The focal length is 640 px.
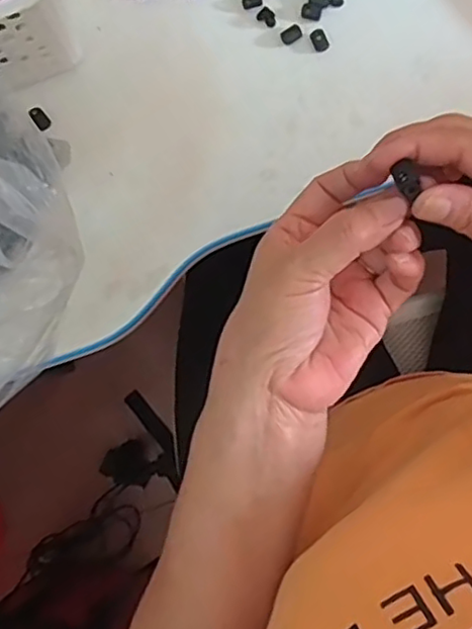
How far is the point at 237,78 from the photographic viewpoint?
0.454 m

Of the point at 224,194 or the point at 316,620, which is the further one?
the point at 224,194

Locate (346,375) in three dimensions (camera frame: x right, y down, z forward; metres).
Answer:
(0.051, 0.027, 0.296)

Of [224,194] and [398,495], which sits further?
[224,194]

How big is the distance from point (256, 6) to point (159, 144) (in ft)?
0.413

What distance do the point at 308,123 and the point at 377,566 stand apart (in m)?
0.301

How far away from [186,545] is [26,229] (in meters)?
0.176

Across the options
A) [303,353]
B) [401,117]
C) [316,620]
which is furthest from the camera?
[401,117]

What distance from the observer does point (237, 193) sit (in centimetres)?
44.7

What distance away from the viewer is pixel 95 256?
0.441 m

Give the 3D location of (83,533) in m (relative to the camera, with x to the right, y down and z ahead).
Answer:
(-0.210, 0.299, 0.958)

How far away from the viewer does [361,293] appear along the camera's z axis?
12.20 inches

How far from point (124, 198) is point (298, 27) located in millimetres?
178

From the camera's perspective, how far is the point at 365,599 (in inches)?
9.52

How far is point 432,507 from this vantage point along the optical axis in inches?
10.74

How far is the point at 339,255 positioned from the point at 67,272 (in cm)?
16.3

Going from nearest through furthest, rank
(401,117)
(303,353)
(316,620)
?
(316,620) → (303,353) → (401,117)

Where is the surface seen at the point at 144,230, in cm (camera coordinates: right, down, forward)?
(-6.3, -6.1, 44.6)

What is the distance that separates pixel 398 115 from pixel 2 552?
0.853 meters

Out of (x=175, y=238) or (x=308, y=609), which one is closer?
(x=308, y=609)

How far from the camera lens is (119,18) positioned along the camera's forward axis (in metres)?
0.459

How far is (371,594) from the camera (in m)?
0.242

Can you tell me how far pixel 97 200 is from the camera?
446mm
